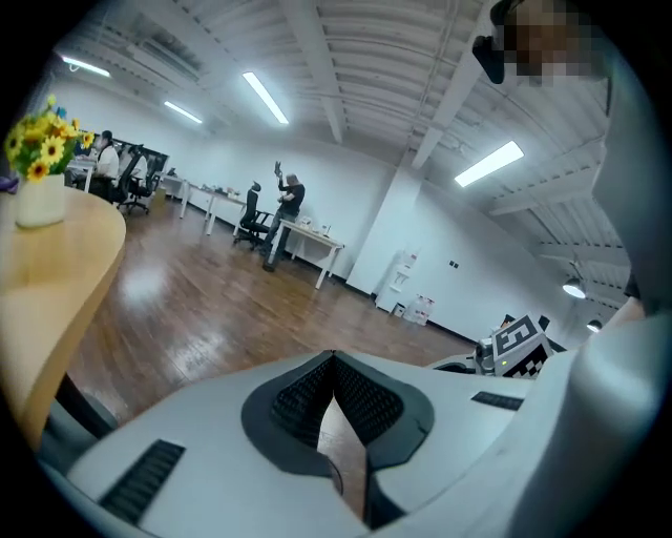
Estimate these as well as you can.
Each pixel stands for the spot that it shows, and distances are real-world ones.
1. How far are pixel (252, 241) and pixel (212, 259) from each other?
About 1.22 metres
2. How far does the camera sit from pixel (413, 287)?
About 2.86 metres
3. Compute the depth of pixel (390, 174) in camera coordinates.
About 2.66 metres
